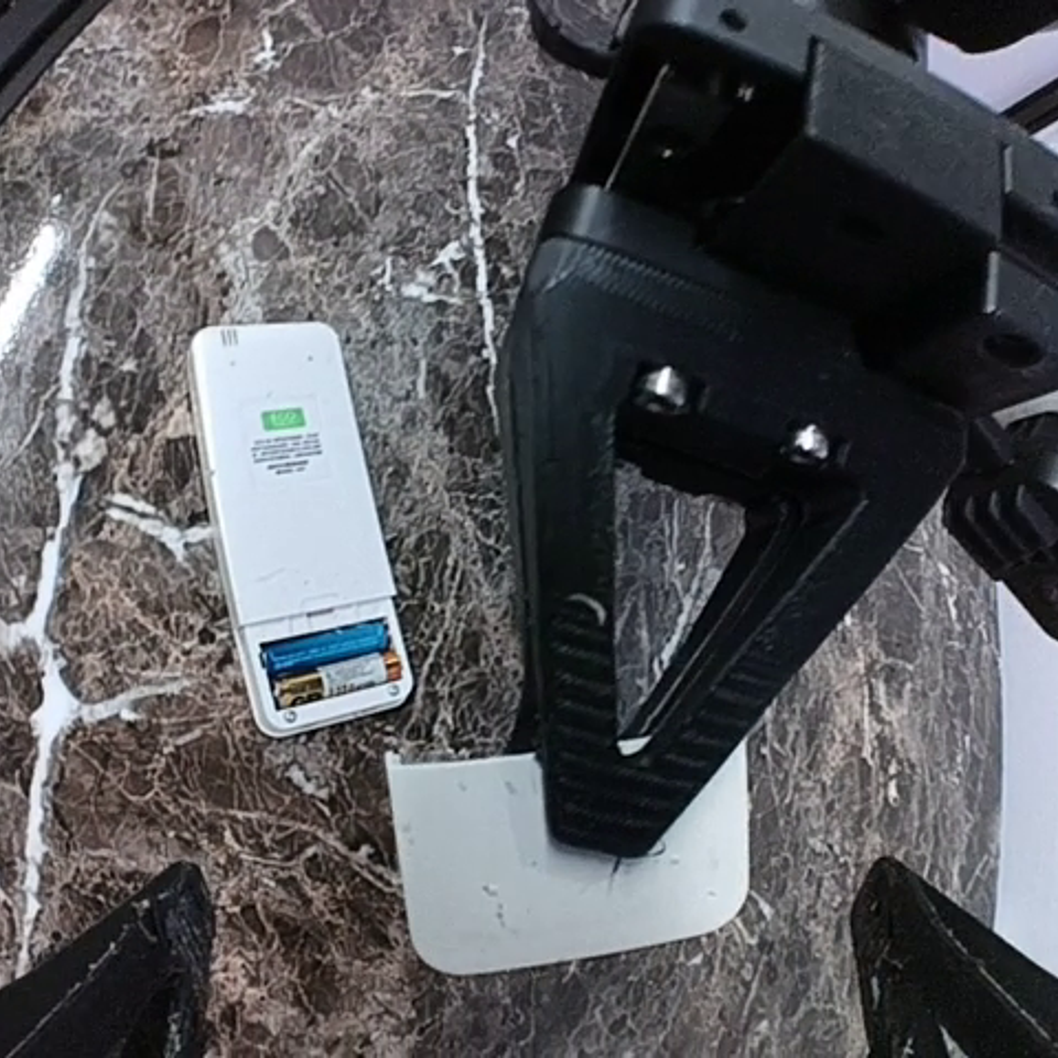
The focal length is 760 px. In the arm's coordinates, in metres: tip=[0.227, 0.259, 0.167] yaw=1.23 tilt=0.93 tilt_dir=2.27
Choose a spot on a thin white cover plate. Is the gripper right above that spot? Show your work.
Thin white cover plate: pixel (508, 895)
Where the gripper would land: (497, 904)
Offset right in the image ≈ 0.002 m
Offset up in the image ≈ 0.002 m
Image right, in the arm's axes = (cos(yaw), sin(yaw)) = (cos(1.23), sin(1.23)) = (0.334, 0.942)
Image up, in the arm's axes = (-sin(yaw), cos(yaw)) = (-0.942, 0.334)
Move = offset right × image right + offset up × image up = 0.002 × (0.334, 0.942) + 0.002 × (-0.942, 0.334) = (-0.001, 0.003) m
New position = tip + move = (0.227, 0.259) + (-0.001, 0.003) = (0.226, 0.262) m
Distance to move = √((-0.001)² + 0.003²) = 0.003 m
Lined up (within 0.02 m)? 0.003 < 0.02, so yes
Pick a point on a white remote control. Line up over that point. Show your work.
White remote control: pixel (294, 516)
Where the gripper would land: (497, 904)
Offset right in the image ≈ 0.001 m
Offset up in the image ≈ 0.098 m
Image right, in the arm's axes = (cos(yaw), sin(yaw)) = (cos(1.23), sin(1.23)) = (0.334, 0.942)
Image up, in the arm's axes = (-sin(yaw), cos(yaw)) = (-0.942, 0.334)
Move = offset right × image right + offset up × image up = 0.001 × (0.334, 0.942) + 0.098 × (-0.942, 0.334) = (-0.092, 0.034) m
New position = tip + move = (0.227, 0.259) + (-0.092, 0.034) = (0.135, 0.293) m
Distance to move = √((-0.092)² + 0.034²) = 0.098 m
Lined up to begin with (within 0.02 m)? 0.098 ≥ 0.02, so no
